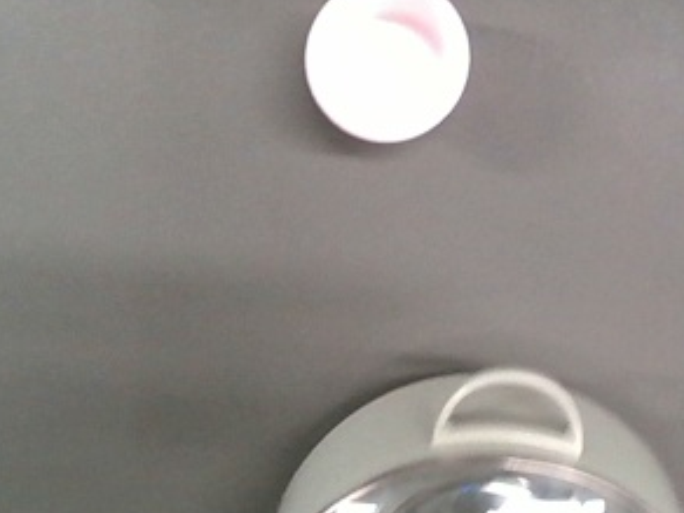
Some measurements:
What depth would a depth sensor at the camera report for the pink cup at (390, 57) (cm)? No need to be exact. Number only. 51
Give me the depth of pixel (33, 230). Report lengths in cm. No need to be exact. Number only. 55
the depth at pixel (507, 167) (cm)? No need to be exact. Number only. 52
